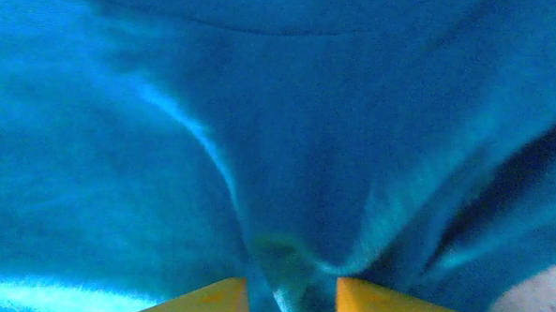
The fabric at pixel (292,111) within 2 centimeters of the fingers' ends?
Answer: No.
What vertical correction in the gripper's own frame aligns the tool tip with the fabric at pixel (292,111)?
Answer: 4.1 centimeters up.
